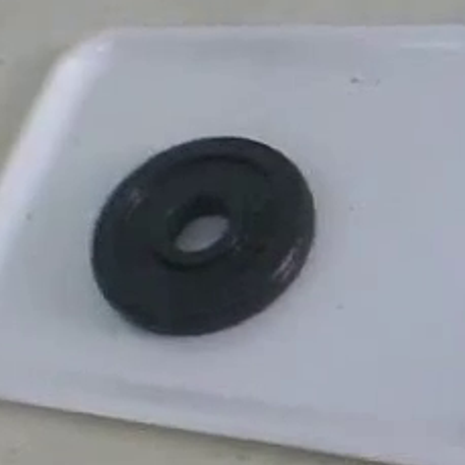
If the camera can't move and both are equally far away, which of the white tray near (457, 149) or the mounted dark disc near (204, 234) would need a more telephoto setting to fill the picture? the mounted dark disc
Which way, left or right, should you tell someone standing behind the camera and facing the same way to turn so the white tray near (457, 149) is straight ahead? right
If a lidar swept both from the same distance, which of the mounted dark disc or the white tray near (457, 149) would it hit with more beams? the white tray
